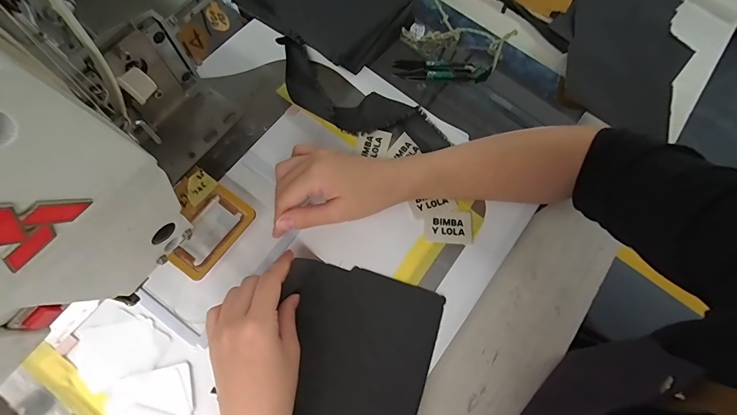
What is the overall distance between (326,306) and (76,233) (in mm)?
215

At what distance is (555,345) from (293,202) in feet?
0.987

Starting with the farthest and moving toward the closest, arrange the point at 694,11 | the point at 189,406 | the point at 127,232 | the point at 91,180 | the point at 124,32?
the point at 694,11, the point at 189,406, the point at 124,32, the point at 127,232, the point at 91,180

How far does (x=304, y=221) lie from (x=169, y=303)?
15.3cm

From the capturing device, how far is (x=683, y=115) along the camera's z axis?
1.449 feet

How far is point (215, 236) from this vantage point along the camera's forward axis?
13.41 inches

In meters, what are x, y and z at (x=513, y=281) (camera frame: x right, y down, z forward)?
(0.151, 0.077, 0.365)

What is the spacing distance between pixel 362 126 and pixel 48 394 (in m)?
0.369

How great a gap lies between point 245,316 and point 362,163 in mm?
162

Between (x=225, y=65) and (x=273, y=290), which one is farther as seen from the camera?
(x=225, y=65)

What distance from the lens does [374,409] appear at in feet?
1.040

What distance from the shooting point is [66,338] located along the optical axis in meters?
0.307

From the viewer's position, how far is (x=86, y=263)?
0.183 meters

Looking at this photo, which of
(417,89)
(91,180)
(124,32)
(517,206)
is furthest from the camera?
(417,89)

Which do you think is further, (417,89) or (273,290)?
(417,89)

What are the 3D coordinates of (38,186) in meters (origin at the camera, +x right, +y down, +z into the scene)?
(-0.126, -0.008, 0.133)

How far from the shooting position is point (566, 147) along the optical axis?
1.052ft

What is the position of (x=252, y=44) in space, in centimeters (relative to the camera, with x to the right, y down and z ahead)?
(-13.5, -18.9, 40.5)

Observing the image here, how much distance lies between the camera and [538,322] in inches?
14.23

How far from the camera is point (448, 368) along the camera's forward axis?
34.6 cm

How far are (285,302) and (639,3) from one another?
0.606 meters

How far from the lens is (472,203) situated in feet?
1.186
